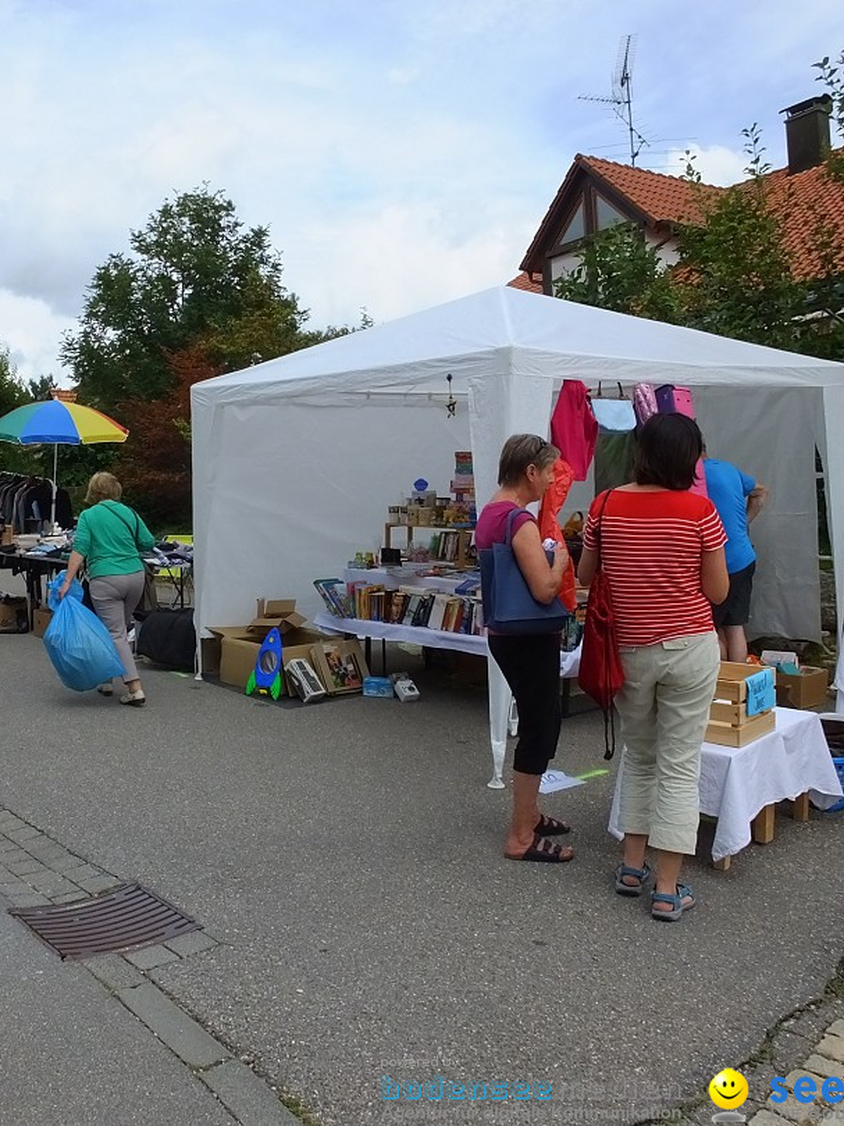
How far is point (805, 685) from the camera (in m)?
7.398
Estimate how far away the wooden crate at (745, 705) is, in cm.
450.0
